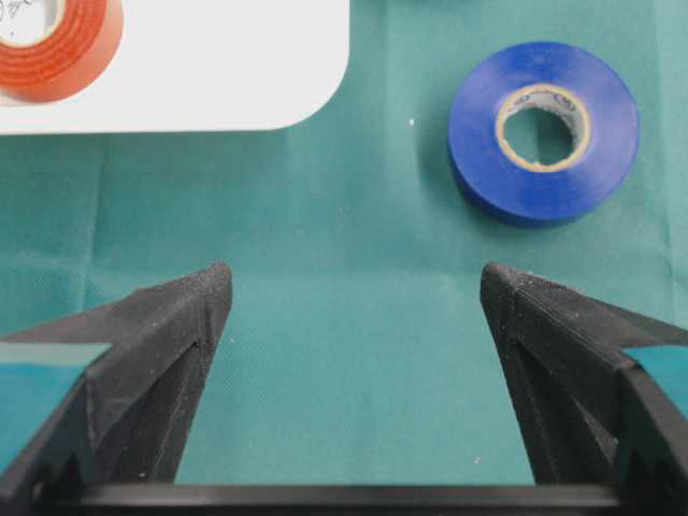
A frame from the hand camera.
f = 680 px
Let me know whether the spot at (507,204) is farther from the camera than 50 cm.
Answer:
no
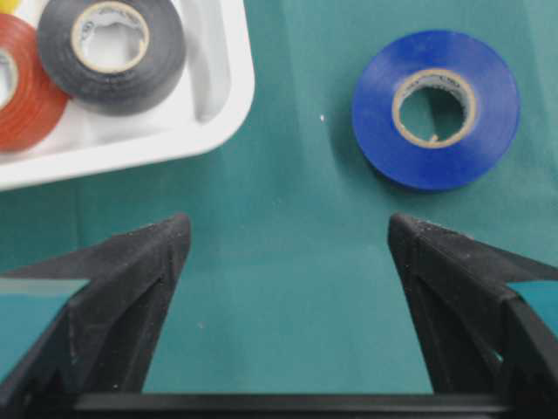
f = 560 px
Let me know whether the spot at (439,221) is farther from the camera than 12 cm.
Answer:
yes
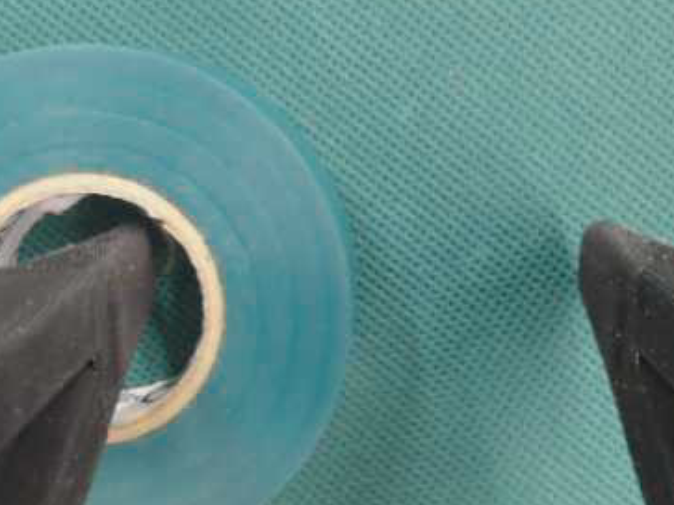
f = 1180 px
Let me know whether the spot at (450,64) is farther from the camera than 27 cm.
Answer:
no
